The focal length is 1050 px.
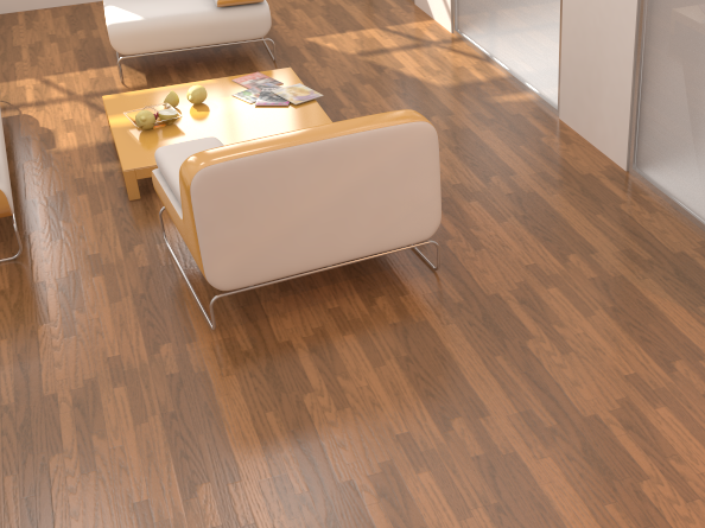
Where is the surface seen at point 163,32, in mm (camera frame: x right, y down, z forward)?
(-1057, -1298, 6115)

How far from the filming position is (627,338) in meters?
3.60

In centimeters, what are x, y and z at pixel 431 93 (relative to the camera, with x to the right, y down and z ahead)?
(43, -93, 578)

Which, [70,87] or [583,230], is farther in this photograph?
[70,87]

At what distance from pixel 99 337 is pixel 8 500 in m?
0.85

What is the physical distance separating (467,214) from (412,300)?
73 cm

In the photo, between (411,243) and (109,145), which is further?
(109,145)

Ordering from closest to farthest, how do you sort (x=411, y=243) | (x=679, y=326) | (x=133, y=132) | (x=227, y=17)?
(x=679, y=326) → (x=411, y=243) → (x=133, y=132) → (x=227, y=17)

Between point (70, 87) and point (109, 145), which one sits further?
point (70, 87)

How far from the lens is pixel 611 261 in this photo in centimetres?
407

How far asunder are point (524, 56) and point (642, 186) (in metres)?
1.37

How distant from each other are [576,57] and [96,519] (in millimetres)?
3189

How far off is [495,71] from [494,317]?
8.49 ft

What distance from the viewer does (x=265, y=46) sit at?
6.65m

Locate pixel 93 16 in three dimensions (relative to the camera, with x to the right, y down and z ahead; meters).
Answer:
(-1.76, -1.69, 7.46)

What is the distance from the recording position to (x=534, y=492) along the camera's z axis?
297 centimetres

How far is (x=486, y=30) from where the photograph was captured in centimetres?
614

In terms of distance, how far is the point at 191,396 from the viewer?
352 centimetres

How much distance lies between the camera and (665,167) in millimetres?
4452

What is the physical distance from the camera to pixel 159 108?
5.33 metres

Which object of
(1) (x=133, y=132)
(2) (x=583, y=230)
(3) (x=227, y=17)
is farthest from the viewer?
(3) (x=227, y=17)

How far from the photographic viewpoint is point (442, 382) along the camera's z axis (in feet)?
11.4

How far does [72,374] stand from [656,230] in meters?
2.34
